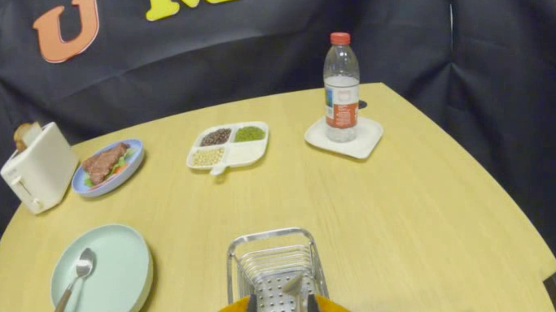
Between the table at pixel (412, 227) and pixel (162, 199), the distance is 402 mm.
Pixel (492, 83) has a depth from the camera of 593 mm.
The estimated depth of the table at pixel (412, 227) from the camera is 294 mm.
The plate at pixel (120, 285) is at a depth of 263 mm.
